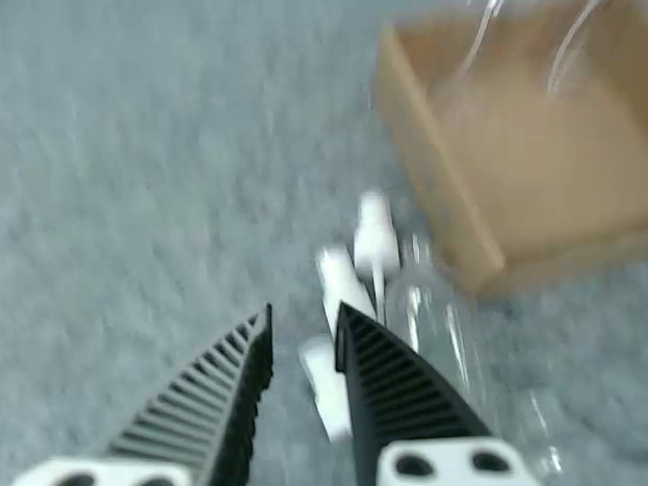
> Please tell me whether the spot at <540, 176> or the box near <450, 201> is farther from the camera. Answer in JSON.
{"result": "spot at <540, 176>"}
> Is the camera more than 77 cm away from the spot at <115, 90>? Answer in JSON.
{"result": false}
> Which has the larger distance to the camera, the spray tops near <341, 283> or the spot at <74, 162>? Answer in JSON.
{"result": "spot at <74, 162>"}
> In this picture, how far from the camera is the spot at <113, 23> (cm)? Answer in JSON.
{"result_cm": 34.8}
